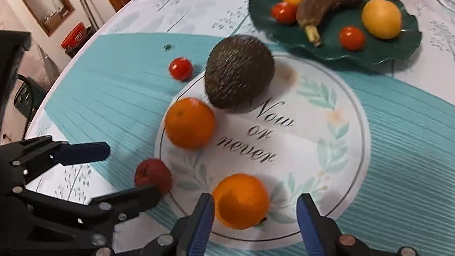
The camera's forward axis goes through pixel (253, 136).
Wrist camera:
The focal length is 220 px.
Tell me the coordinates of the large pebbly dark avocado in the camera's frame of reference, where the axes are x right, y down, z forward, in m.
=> -0.013, -0.058, 0.168
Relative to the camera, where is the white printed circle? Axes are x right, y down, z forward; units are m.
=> 0.042, -0.004, 0.182
